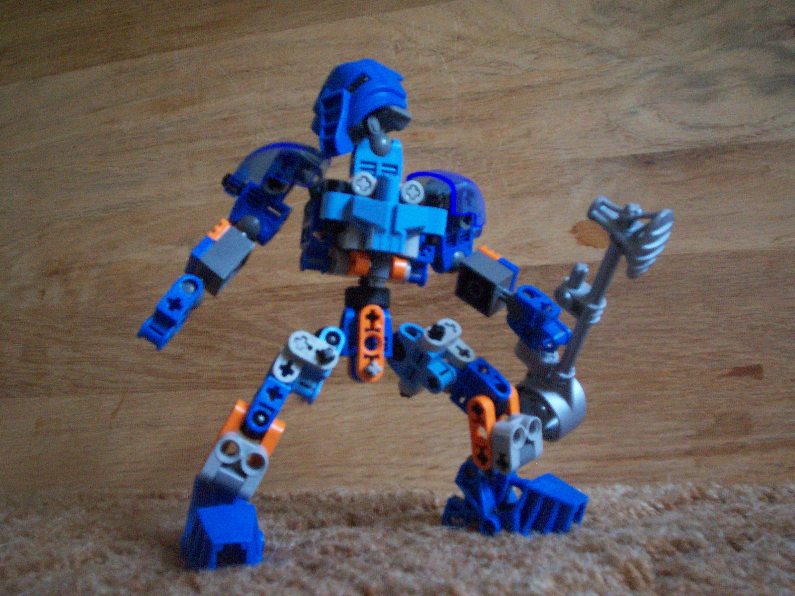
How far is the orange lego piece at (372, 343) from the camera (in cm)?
25.2
